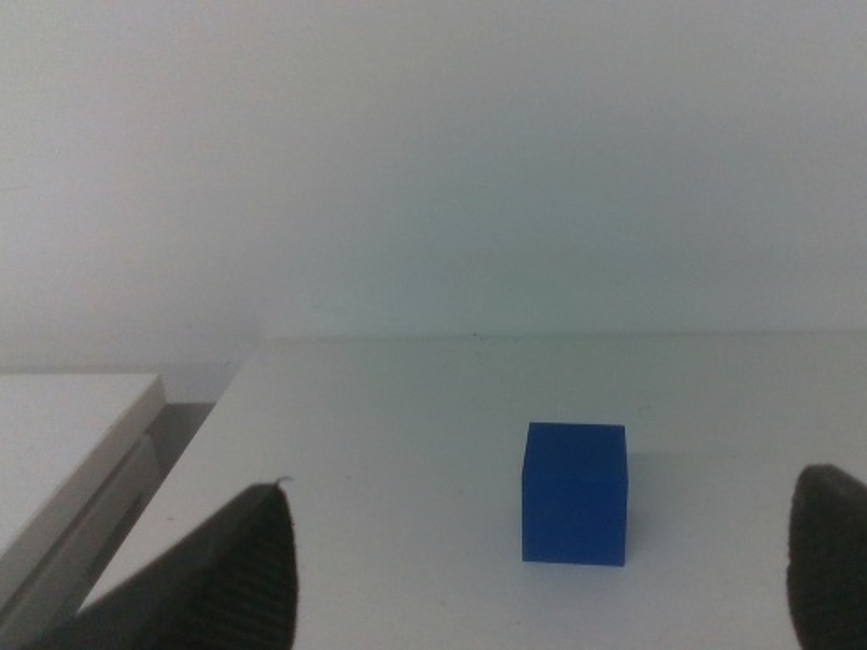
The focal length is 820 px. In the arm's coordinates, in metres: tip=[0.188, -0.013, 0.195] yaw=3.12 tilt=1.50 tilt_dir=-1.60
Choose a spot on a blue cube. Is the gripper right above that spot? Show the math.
Blue cube: pixel (577, 452)
Where the gripper would land: below the image
Error right in the image ≈ 0.031 m
Error up in the image ≈ 0.241 m
Image right, in the arm's axes = (cos(yaw), sin(yaw)) = (cos(3.12), sin(3.12)) = (-1.000, 0.022)
Image up, in the arm's axes = (-sin(yaw), cos(yaw)) = (-0.022, -1.000)
Move = error right · image right + error up · image up = 0.031 · (-1.000, 0.022) + 0.241 · (-0.022, -1.000) = (-0.036, -0.240) m
New position = tip + move = (0.188, -0.013) + (-0.036, -0.240) = (0.152, -0.253) m
Distance to move = √((-0.036)² + (-0.240)²) = 0.243 m
Lined up (within 0.02 m)? 0.243 ≥ 0.02, so no
